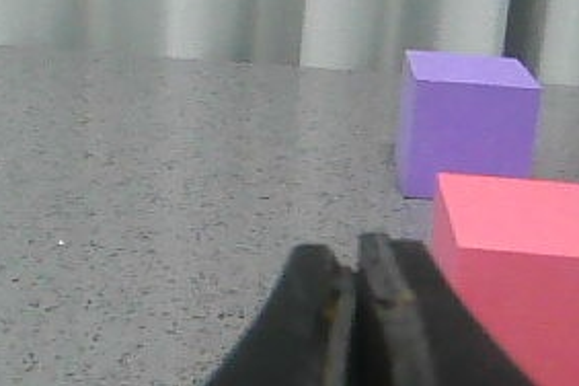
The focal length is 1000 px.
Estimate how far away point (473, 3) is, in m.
0.724
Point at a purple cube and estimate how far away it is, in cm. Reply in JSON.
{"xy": [469, 124], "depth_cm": 47.8}
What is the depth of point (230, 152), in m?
0.529
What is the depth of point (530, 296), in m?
0.291
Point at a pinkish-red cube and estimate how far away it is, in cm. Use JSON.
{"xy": [551, 298], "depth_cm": 29.1}
